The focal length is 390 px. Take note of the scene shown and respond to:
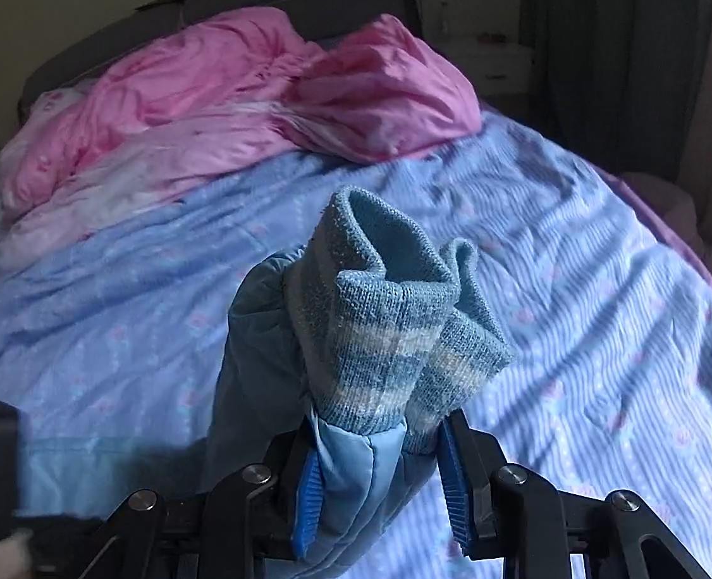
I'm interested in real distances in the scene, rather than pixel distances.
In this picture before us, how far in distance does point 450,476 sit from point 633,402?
0.265m

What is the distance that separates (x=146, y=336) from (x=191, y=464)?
0.159m

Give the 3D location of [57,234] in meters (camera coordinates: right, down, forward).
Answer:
(-0.486, -0.089, 0.493)

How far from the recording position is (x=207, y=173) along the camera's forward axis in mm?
519

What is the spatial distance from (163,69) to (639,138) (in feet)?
4.760

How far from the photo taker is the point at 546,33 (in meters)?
1.269

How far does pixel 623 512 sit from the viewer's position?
2.15 inches

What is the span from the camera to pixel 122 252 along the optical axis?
46.5 centimetres

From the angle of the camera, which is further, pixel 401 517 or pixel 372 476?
pixel 401 517

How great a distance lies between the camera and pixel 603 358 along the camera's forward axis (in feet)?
0.919

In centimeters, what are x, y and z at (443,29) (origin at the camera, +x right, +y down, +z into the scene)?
(40.3, -126.7, 156.4)

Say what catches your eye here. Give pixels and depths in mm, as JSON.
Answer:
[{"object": "blue flowered sheet", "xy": [599, 365], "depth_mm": 278}, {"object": "crumpled pink duvet", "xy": [251, 112], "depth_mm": 564}, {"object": "nightstand", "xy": [498, 61], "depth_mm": 1506}]

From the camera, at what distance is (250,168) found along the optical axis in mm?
546

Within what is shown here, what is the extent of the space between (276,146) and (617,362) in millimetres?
518

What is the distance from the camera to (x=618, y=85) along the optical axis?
1051 mm

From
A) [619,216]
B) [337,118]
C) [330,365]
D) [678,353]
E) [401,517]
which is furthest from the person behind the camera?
[337,118]

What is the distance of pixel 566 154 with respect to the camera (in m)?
0.500

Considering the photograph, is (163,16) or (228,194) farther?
(163,16)
